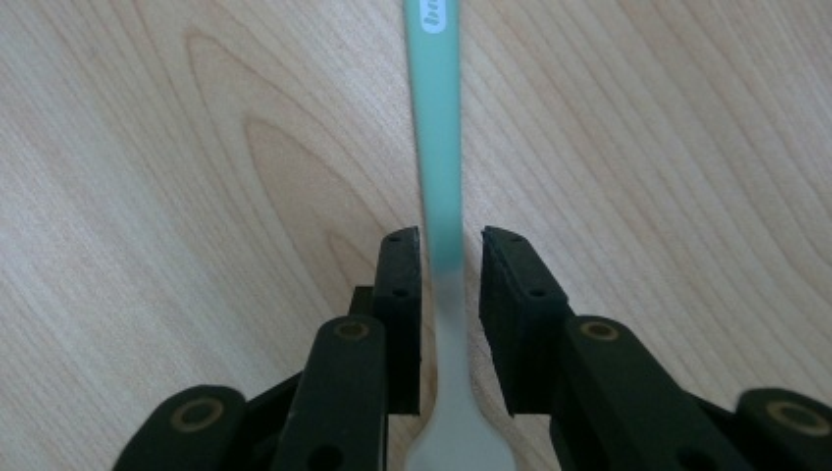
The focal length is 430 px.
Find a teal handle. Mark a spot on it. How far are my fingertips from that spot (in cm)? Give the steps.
Where the fingertips would meet: pixel (448, 260), depth ≈ 11.2 cm
Teal handle: pixel (438, 171), depth ≈ 11.9 cm
Forward = object depth - fingertip depth = 11.9 - 11.2 = 0.7 cm
Right of the fingertips ≈ -0.2 cm
Down from the fingertips ≈ -2.4 cm
Total distance = sqrt(forward^2 + right^2 + down^2) = sqrt(0.7^2 + (-0.2)^2 + (-2.4)^2) = 2.5 cm
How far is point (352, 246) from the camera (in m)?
0.12
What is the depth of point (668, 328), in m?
0.13
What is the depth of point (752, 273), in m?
0.13
